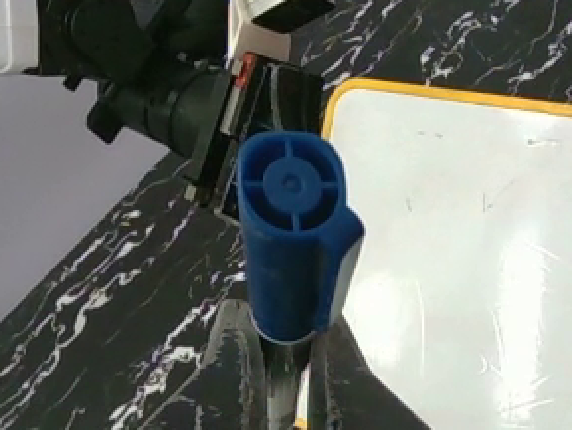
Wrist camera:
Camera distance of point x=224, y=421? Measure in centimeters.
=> 9.0 cm
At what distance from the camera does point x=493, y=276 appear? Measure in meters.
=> 0.391 m
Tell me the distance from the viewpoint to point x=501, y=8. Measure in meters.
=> 0.730 m
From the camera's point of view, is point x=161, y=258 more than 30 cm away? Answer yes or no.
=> yes
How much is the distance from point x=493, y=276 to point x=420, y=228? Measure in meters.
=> 0.051 m
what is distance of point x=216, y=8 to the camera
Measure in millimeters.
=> 515 mm
